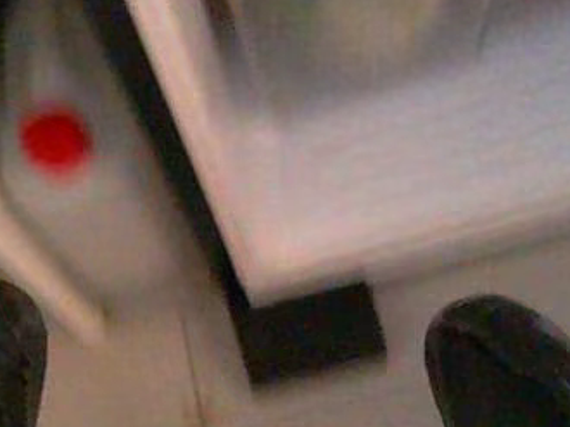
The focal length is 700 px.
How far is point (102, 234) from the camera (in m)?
0.46
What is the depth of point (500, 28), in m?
0.49
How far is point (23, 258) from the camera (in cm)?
48.0
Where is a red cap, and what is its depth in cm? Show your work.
Pixel: (57, 146)
Edge pixels: (40, 109), (72, 173)
Apparent size = sqrt((72 - 40)^2 + (173 - 109)^2) = 72 px
Physical size ≈ 4.1 cm
Depth = focal length * physical size / apparent size = 700 * 4.1 / 72 = 39.9 cm
